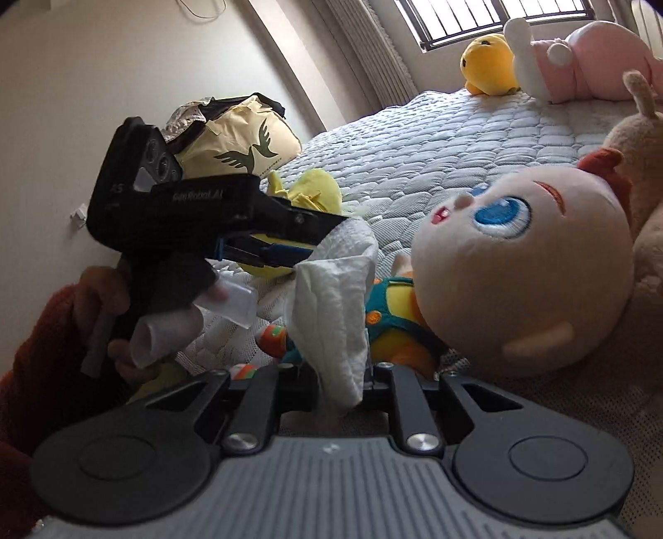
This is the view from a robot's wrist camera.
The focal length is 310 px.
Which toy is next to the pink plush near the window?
A round yellow plush toy is next to the pink plush.
Quick one: depth of the cream bag at column 245, row 141? A rough figure will do. Say it as you would aloud.
one hundred sixteen centimetres
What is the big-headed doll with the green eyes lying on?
The doll's visible eye is blue, not green, and it is lying on a bed.
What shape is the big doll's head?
The doll's head is round.
